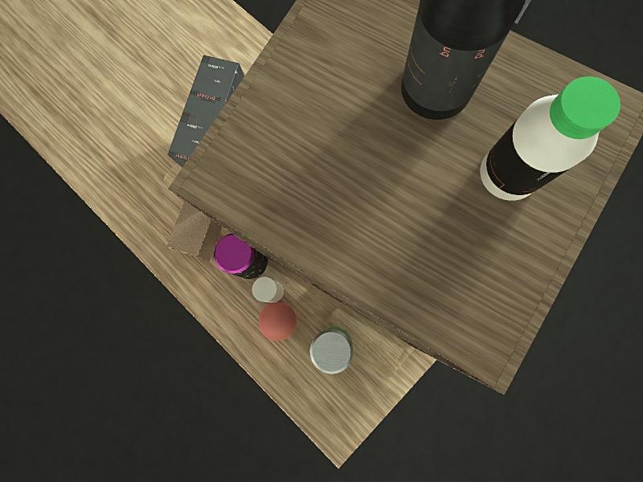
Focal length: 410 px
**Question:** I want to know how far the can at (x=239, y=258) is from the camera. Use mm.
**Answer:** 657 mm

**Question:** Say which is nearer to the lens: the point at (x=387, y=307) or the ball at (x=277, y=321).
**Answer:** The point at (x=387, y=307)

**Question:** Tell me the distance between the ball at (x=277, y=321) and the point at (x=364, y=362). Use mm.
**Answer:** 177 mm

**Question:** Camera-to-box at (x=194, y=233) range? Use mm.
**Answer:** 729 mm

